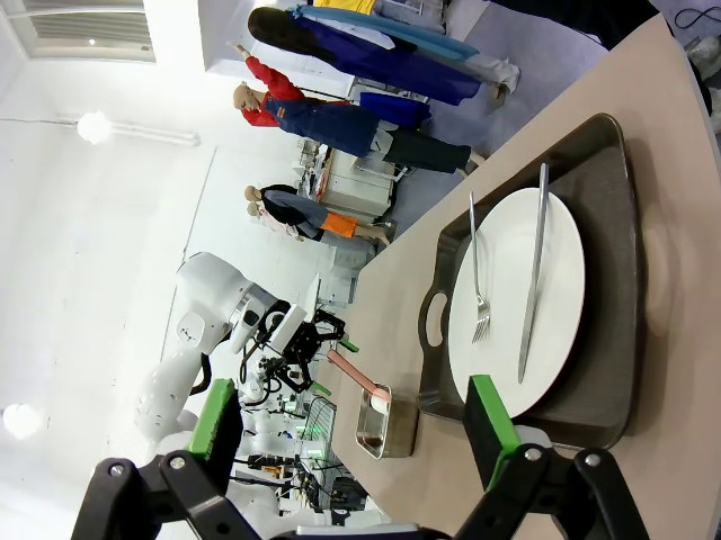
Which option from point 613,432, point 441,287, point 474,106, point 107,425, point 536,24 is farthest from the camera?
point 107,425

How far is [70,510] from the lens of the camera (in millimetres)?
3664

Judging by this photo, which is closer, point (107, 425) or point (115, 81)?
point (115, 81)

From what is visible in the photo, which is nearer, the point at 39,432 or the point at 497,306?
the point at 497,306

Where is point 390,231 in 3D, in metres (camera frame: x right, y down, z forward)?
(0.288, -0.469, 4.193)

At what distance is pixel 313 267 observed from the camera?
4.92 metres

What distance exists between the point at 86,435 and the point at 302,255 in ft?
11.75

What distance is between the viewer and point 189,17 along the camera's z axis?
2279 millimetres

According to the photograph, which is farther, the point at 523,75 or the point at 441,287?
the point at 523,75

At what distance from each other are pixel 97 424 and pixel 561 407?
525.3 cm

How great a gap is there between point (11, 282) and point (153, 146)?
2556 mm

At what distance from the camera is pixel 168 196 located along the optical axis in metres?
4.47

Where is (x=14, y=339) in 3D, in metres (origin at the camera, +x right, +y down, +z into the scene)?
(-4.332, 0.780, 3.702)

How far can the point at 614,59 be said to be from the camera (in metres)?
0.33

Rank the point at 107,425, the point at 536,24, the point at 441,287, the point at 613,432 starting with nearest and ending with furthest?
the point at 613,432 → the point at 441,287 → the point at 536,24 → the point at 107,425

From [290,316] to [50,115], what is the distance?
5281 mm

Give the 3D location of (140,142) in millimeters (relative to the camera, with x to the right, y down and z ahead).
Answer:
(-2774, -1679, 4394)

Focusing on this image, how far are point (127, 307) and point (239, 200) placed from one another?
6.121ft

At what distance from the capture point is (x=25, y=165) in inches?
151.72

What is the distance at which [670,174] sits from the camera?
25.4 centimetres

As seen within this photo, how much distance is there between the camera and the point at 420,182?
142.87 inches

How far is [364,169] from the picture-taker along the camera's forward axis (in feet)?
13.34

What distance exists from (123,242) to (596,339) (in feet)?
16.47
